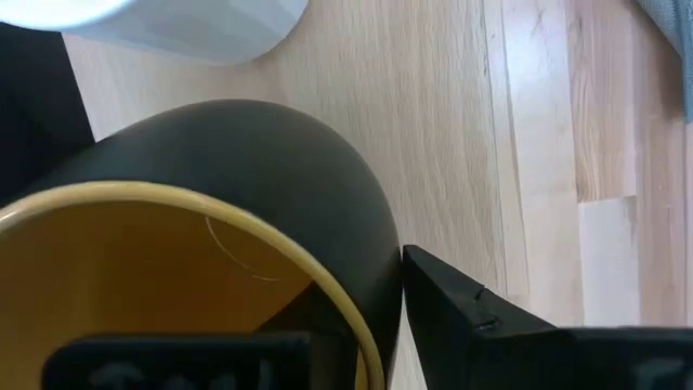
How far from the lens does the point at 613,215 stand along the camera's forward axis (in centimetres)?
28.7

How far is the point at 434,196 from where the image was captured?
16.1 centimetres

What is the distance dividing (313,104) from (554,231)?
9.77 inches

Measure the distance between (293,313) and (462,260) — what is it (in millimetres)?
121

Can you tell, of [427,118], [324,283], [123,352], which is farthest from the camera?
[427,118]

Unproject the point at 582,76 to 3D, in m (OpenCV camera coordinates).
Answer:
(0.182, -0.093, 0.269)

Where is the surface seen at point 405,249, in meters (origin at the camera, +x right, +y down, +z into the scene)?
(0.017, 0.015, 0.102)

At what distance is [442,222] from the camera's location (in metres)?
0.163

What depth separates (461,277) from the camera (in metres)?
0.080

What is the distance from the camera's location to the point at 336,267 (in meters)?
0.066

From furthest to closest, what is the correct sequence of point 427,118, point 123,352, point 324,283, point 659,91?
point 659,91 > point 427,118 > point 324,283 > point 123,352

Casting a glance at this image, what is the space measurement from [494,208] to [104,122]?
7.75 inches

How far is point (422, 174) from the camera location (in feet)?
0.523

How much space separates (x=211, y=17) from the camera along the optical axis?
9.8cm

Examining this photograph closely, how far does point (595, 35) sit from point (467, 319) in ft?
0.974

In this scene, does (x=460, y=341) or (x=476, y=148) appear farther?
(x=476, y=148)

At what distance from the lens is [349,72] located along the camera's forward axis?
0.504 ft

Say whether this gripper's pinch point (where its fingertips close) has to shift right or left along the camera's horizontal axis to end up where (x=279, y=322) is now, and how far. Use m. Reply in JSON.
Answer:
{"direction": "left", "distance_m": 0.022}

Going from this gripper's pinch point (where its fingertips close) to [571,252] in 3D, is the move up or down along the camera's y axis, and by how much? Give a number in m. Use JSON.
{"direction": "down", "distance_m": 0.030}

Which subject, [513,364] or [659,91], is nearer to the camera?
[513,364]

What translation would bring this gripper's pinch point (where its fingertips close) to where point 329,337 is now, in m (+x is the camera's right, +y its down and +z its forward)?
(-0.013, 0.004, -0.054)

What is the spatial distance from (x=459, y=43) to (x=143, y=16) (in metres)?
0.116

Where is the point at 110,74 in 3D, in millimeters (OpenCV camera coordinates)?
(-117, -61, 172)

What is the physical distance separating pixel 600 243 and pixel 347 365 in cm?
31.3

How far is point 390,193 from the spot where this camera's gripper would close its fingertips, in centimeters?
5.8

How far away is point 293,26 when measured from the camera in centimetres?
15.2

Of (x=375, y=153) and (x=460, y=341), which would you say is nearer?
(x=460, y=341)
